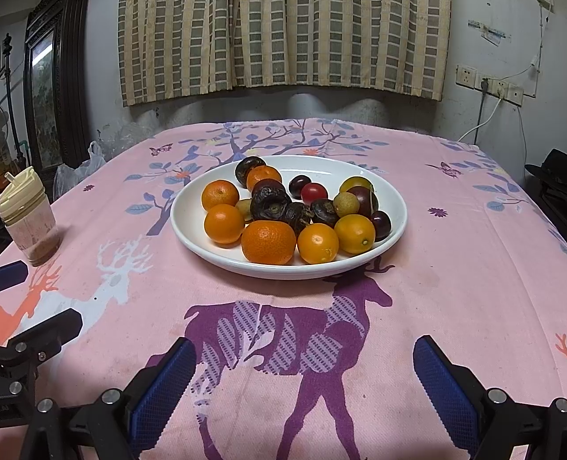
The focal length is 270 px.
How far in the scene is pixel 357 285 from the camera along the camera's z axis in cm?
21.8

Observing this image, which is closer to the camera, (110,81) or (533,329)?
(533,329)

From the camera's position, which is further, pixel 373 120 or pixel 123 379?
pixel 373 120

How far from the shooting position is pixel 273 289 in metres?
0.219

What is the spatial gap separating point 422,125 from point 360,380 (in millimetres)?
1106

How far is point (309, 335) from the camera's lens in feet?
0.594

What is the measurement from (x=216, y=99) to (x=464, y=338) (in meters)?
1.235

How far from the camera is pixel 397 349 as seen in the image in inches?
6.45

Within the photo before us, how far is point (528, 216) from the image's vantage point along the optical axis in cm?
28.4

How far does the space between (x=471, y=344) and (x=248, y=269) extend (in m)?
0.179

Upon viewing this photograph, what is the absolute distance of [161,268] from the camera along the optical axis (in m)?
0.246

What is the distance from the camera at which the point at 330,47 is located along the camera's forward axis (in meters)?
0.825

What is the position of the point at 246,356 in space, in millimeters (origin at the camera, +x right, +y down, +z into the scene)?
(-27, 85, 171)

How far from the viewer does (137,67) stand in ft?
3.345

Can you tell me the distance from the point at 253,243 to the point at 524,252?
1.007ft

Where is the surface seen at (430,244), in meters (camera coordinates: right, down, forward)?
(0.154, 0.012, 0.258)

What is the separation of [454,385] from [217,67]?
1.059m

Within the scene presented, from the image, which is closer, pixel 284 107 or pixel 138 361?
pixel 138 361

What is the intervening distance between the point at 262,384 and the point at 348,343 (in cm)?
6.6

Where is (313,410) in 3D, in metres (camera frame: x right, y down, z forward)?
(0.016, 0.107, 0.136)

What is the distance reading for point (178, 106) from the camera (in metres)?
1.150

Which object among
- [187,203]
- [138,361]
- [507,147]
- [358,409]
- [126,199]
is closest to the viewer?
[358,409]

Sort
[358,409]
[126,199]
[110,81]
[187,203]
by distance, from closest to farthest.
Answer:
[358,409], [187,203], [126,199], [110,81]
